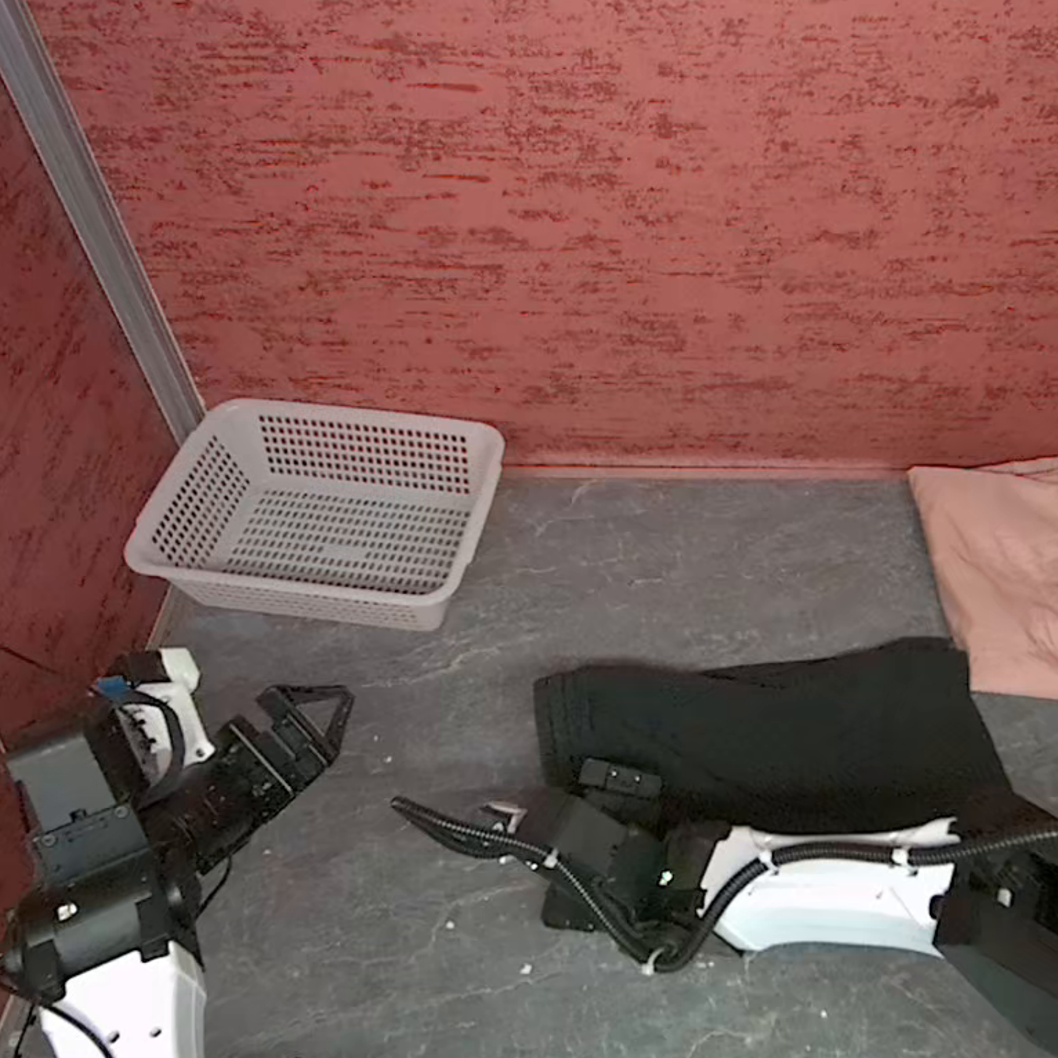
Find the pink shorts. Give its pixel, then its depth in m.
(1051, 587), 1.102 m
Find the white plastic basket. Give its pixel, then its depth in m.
(358, 514), 1.188 m
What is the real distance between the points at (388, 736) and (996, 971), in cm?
67.6
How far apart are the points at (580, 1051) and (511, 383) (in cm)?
71.0
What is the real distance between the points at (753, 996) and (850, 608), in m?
0.438
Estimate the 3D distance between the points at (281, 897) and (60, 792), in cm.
41.0
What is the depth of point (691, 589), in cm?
113.0
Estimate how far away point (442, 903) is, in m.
0.902
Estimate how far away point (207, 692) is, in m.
0.683
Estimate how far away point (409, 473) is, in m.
1.183
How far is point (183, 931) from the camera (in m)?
0.510
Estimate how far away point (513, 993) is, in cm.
85.0
